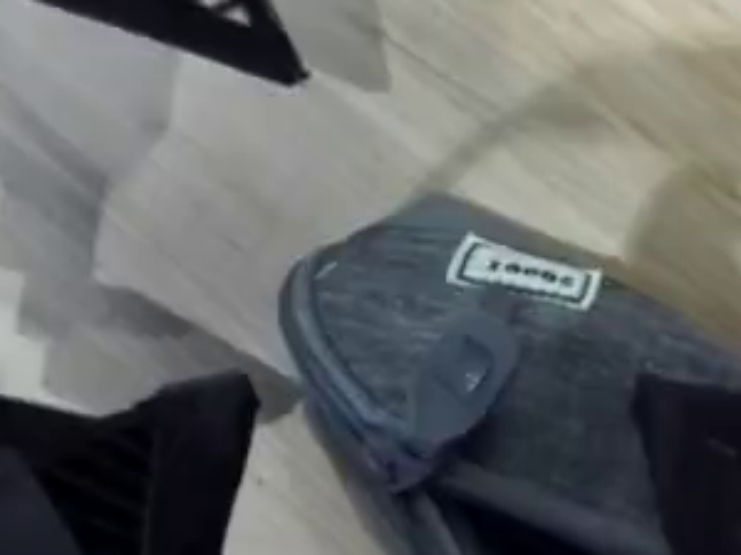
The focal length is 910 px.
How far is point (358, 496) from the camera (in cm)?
29.5
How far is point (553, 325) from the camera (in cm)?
22.2
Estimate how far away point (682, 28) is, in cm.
25.0
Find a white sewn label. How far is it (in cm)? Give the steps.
Position in the image: (489, 266)
Opposite edges: (455, 256), (592, 297)
Apparent size = sqrt((592 - 455)^2 + (297 - 256)^2) = 143 px
True size: about 3.7 cm
Distance = focal length * true size / apparent size = 910 * 3.7 / 143 = 23.5 cm
